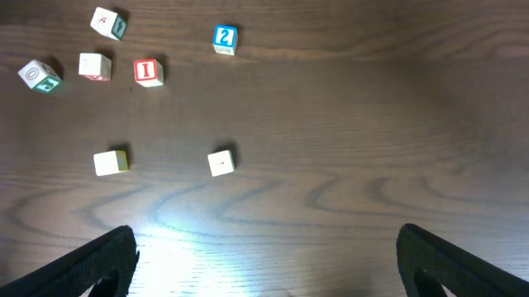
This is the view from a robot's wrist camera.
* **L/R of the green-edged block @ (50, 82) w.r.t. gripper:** left
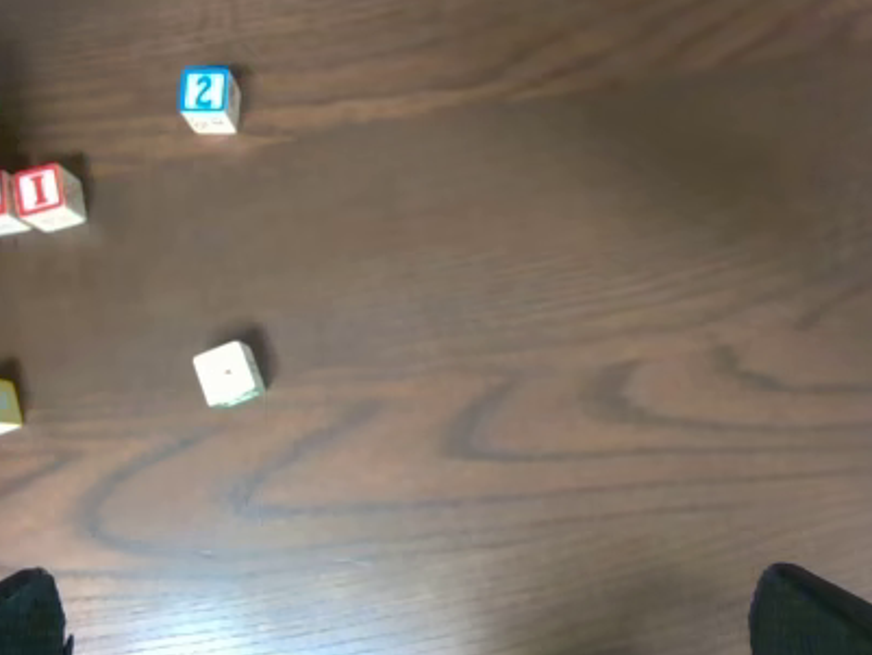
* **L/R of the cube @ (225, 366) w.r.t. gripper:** left
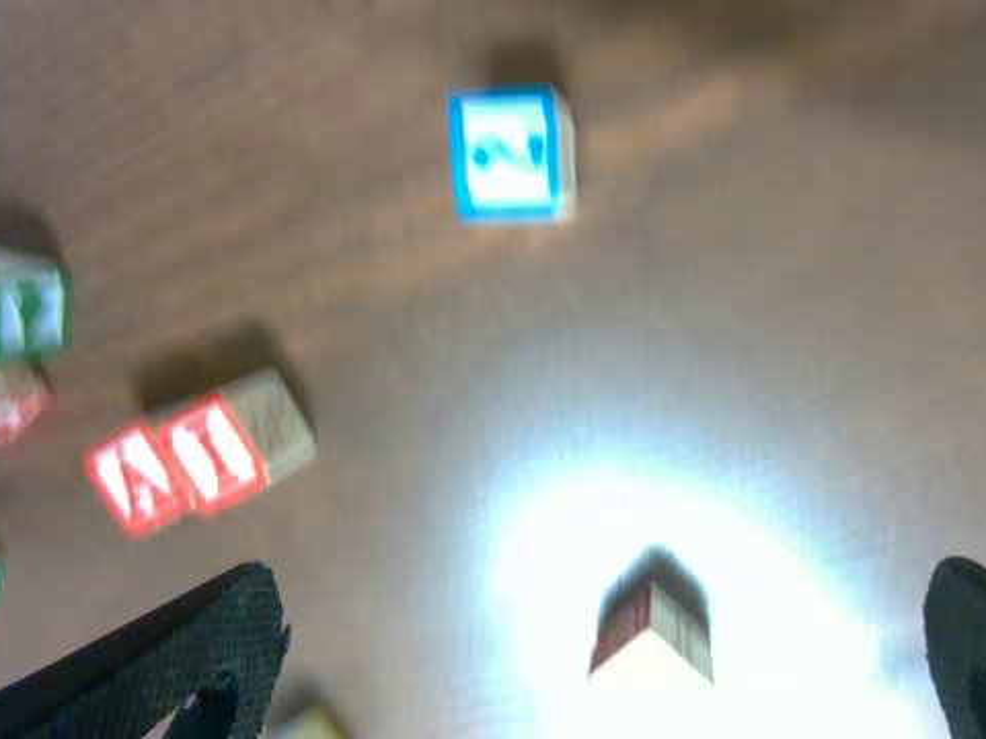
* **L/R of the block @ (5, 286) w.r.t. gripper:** left
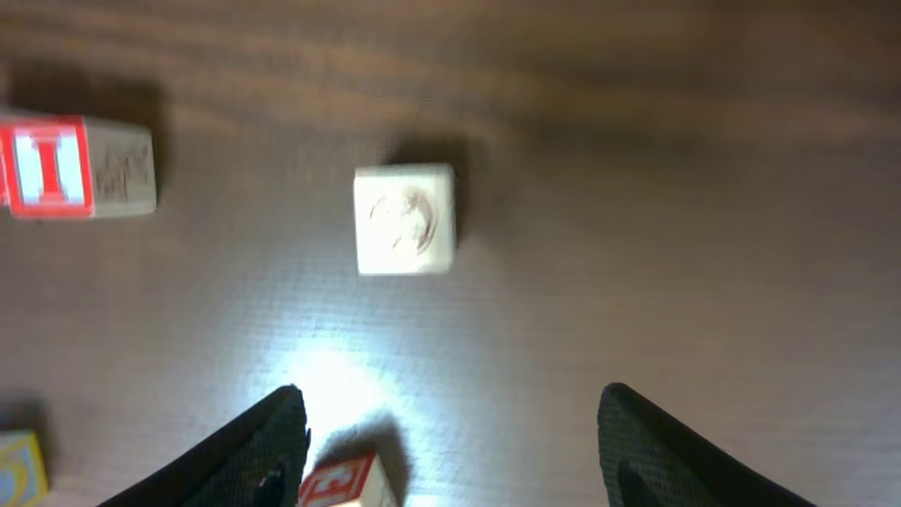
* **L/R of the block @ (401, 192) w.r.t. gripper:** left
